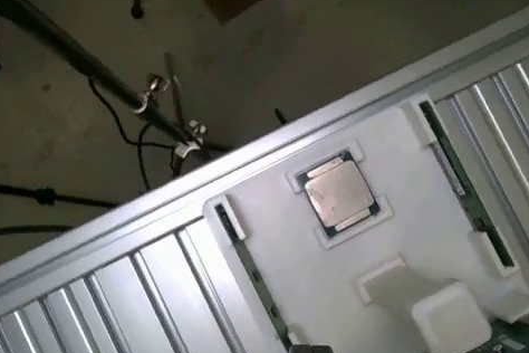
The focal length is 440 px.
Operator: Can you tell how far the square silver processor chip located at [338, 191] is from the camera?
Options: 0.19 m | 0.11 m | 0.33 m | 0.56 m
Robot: 0.33 m
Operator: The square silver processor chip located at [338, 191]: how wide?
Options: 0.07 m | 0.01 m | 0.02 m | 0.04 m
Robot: 0.04 m
